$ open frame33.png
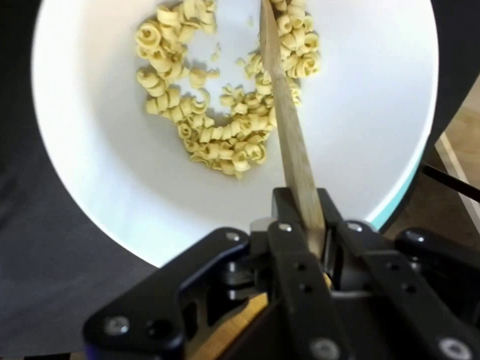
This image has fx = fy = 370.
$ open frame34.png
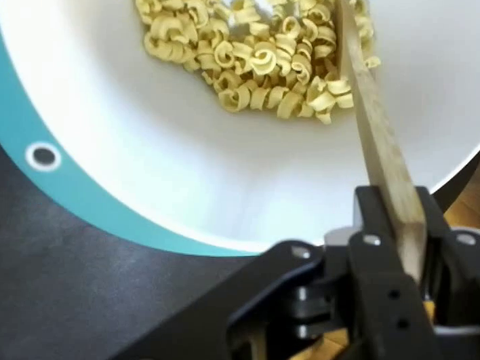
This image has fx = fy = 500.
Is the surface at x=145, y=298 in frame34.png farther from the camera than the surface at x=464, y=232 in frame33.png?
No.
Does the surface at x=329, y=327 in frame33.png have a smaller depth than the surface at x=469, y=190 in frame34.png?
Yes.
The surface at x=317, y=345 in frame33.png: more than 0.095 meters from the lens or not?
No.
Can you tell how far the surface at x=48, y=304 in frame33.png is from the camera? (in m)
0.470 meters.
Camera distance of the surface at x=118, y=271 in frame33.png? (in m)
0.477 meters.
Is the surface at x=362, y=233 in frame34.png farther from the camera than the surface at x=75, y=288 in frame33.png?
No.
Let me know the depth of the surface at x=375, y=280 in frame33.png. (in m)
0.097 meters.
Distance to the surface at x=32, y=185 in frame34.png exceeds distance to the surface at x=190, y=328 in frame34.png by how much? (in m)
0.326 meters.
